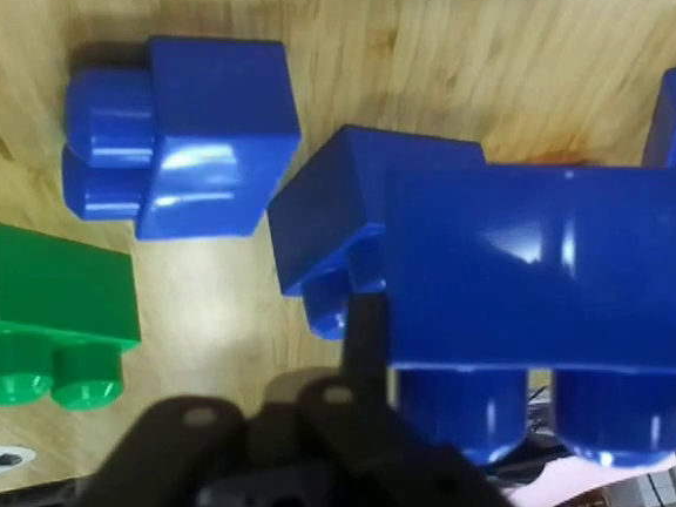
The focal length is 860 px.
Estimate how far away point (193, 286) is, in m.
0.392
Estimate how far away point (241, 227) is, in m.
0.268
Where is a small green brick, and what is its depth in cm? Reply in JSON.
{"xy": [42, 304], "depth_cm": 29.8}
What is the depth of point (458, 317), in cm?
14.9
